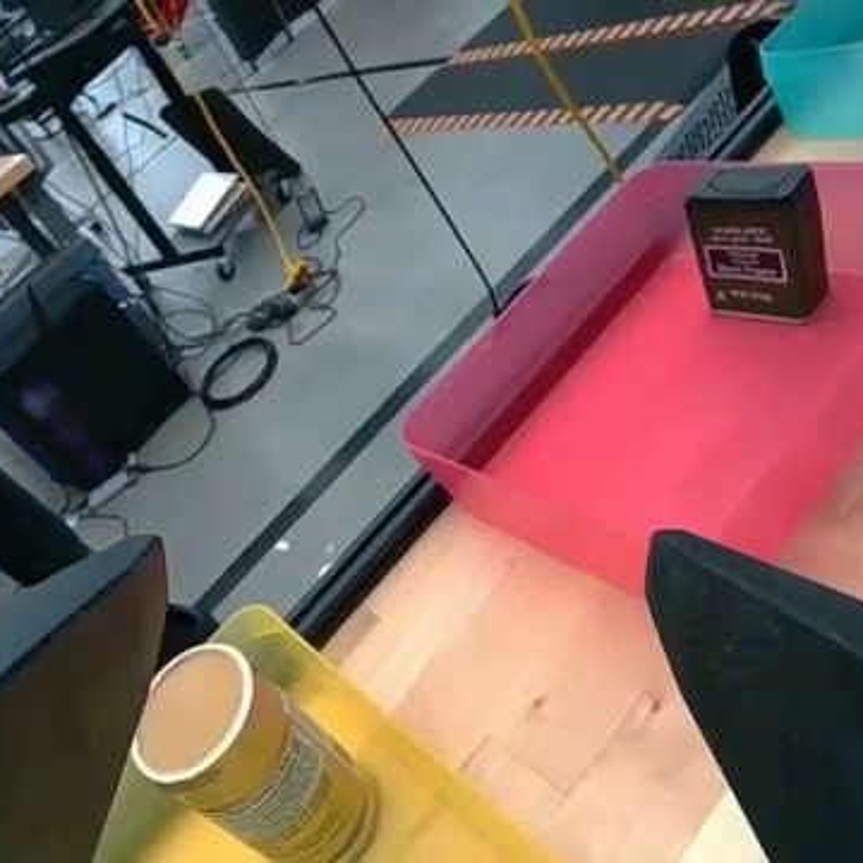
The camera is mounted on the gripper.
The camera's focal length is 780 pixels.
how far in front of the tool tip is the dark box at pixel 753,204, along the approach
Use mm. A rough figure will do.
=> 320 mm.
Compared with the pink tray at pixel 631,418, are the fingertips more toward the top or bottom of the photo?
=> Bottom.
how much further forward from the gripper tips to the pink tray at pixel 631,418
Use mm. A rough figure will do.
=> 325 mm.
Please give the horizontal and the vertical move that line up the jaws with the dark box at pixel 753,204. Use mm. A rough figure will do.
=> Right by 210 mm, up by 33 mm.
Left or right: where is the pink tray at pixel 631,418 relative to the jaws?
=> Right.
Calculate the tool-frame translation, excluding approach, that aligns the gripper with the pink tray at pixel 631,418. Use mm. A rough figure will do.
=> Right by 164 mm, down by 85 mm.
